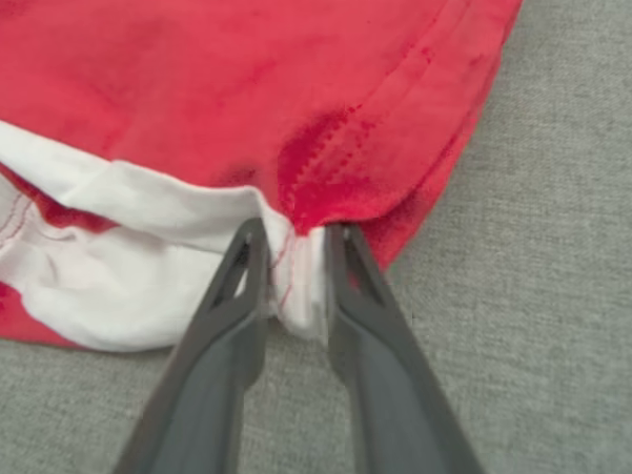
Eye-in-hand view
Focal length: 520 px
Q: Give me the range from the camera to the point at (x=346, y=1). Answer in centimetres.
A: 12.3 centimetres
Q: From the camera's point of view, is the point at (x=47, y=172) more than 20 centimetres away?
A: no
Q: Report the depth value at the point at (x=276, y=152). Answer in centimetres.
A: 10.2 centimetres
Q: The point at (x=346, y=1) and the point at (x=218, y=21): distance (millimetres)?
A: 32 millimetres
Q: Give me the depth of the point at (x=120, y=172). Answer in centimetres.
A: 11.5 centimetres
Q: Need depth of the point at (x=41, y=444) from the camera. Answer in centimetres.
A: 11.9 centimetres
